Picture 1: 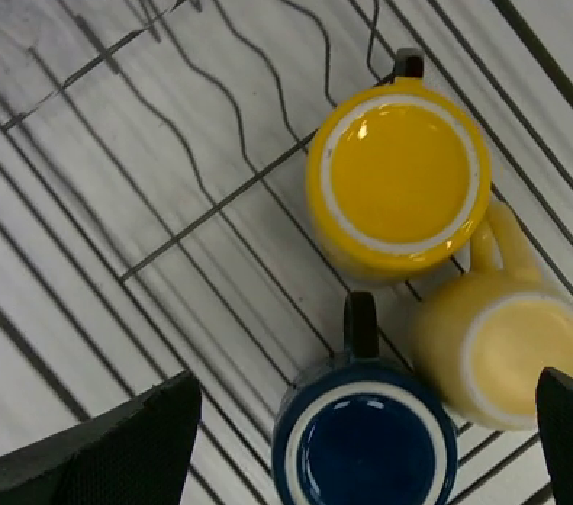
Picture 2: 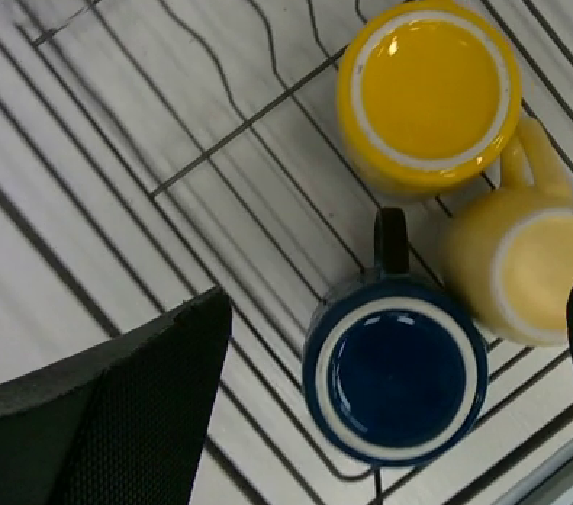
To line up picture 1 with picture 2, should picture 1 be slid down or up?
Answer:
up
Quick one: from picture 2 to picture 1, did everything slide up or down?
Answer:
down
